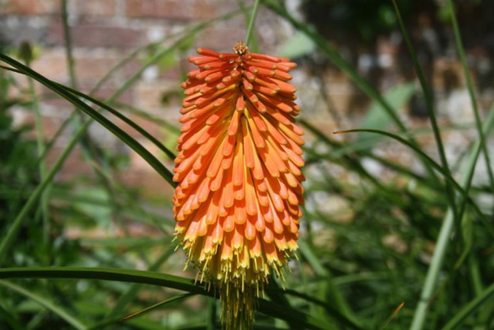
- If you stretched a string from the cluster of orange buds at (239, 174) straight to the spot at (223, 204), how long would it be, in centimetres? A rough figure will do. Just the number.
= 2
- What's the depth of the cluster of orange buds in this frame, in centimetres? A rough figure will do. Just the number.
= 47
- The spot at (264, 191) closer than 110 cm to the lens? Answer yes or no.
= yes
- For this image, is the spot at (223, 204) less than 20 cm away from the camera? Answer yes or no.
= no
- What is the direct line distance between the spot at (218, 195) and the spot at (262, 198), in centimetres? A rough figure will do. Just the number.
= 2
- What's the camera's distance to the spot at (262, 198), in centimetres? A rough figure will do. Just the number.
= 47
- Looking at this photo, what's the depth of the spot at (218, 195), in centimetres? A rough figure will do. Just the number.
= 47
